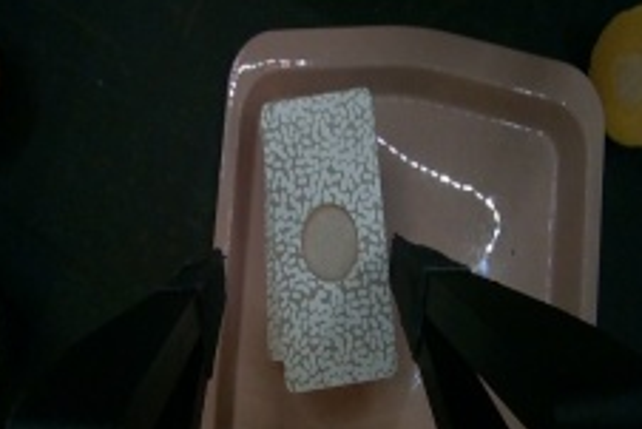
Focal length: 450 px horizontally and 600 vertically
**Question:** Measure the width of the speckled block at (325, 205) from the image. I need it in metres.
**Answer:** I'd say 0.041 m.

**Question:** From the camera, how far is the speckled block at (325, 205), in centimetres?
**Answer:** Approximately 15.7 cm.

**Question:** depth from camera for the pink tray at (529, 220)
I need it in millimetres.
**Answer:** 192 mm, roughly.

